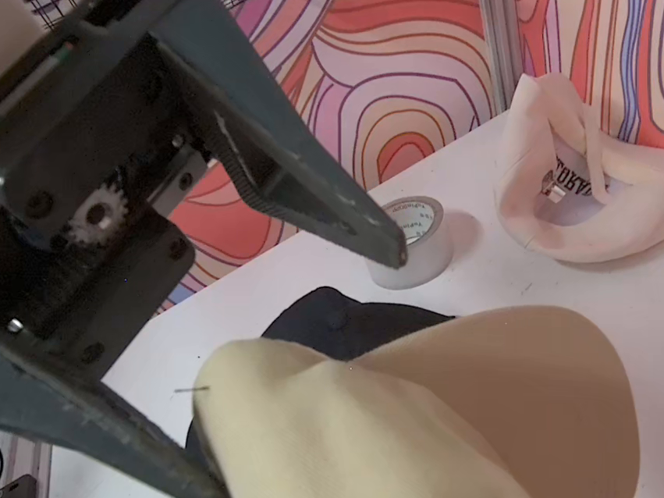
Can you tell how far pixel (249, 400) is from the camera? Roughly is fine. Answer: 11 centimeters
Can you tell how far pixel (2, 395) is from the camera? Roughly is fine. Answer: 12 centimeters
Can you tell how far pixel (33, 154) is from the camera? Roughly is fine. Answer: 14 centimeters
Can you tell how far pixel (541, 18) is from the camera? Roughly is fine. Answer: 70 centimeters
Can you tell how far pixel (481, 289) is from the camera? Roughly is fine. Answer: 51 centimeters
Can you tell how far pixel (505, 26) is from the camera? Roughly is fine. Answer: 75 centimeters
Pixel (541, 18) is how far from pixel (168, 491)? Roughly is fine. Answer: 74 centimeters
